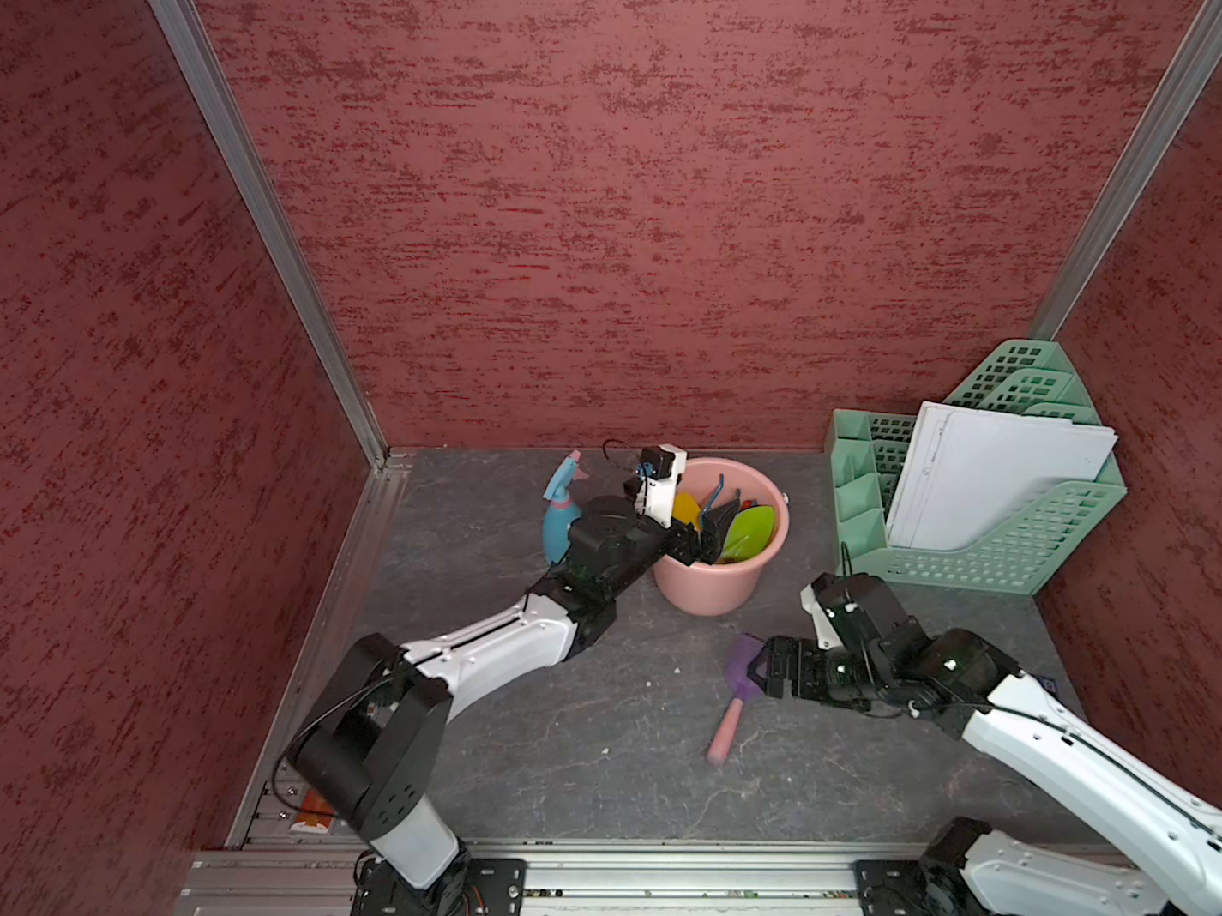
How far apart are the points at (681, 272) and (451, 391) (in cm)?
48.3
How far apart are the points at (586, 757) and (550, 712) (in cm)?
8.7
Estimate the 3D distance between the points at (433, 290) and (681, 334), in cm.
40.8
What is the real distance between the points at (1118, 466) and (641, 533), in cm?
67.9
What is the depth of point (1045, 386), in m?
0.994
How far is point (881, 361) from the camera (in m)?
1.102
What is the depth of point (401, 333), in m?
1.059
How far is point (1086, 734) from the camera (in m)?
0.476
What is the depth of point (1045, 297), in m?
0.997
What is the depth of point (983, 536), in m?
0.945
